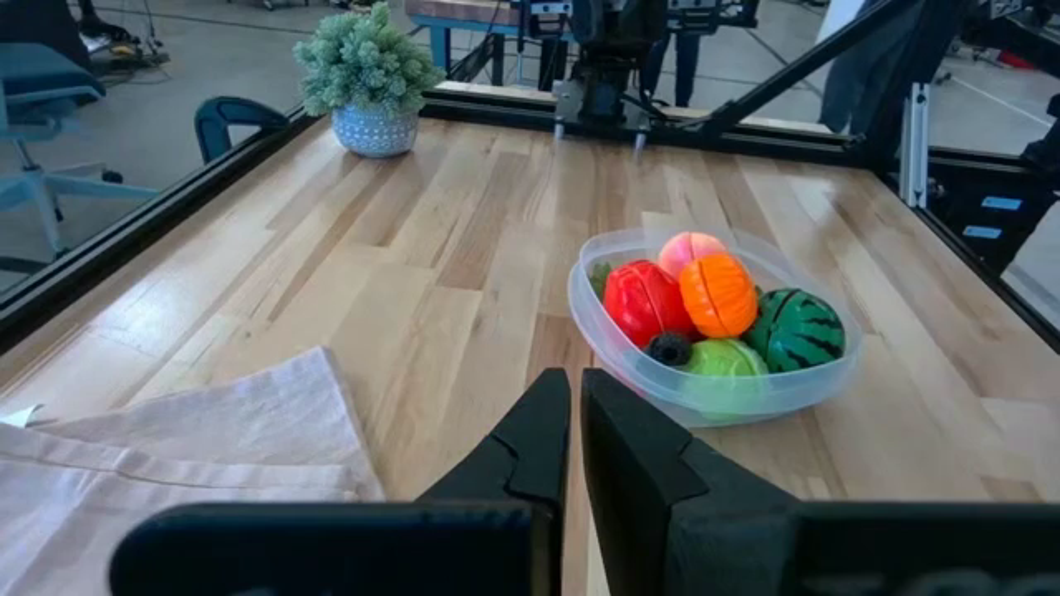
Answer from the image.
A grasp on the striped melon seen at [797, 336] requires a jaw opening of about 5.6 cm.
